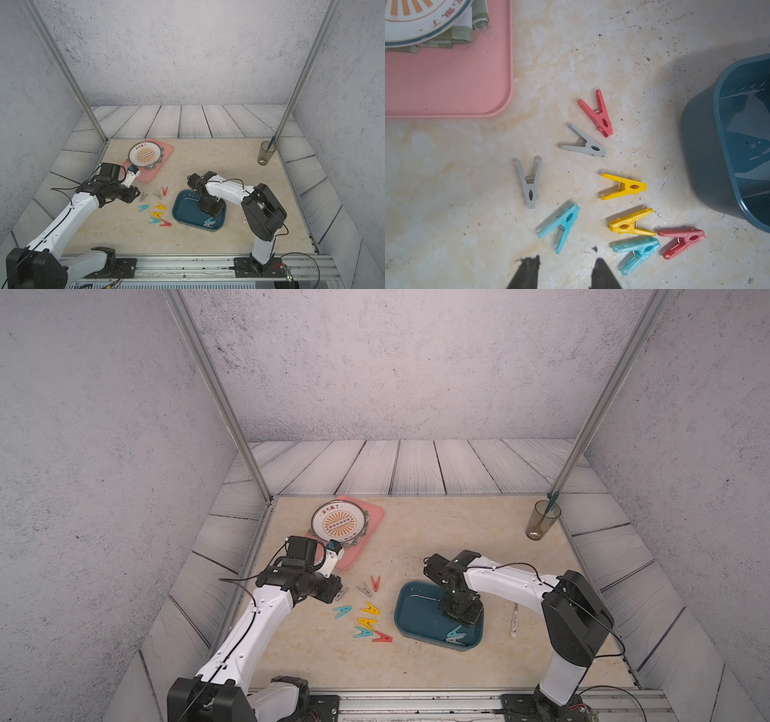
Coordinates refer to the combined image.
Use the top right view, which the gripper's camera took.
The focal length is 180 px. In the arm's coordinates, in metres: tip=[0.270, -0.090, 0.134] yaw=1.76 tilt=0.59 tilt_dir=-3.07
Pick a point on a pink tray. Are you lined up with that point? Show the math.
Pink tray: at (408, 84)
Where the gripper would land: (549, 216)
Gap right in the picture ≈ -0.167 m
Gap up in the picture ≈ 0.145 m
Picture right, in the arm's axes = (cos(yaw), sin(yaw)) = (cos(1.76), sin(1.76)) = (-0.188, 0.982)
Picture up, in the arm's axes = (-sin(yaw), cos(yaw)) = (-0.982, -0.188)
Move = gap right × picture right + gap up × picture up = -0.167 × (-0.188, 0.982) + 0.145 × (-0.982, -0.188) = (-0.111, -0.191) m
Goal = tip + move = (0.270, -0.090) + (-0.111, -0.191) = (0.159, -0.281) m
Distance to move = √((-0.111)² + (-0.191)²) = 0.221 m
Lined up (within 0.02 m)? 0.221 ≥ 0.02, so no
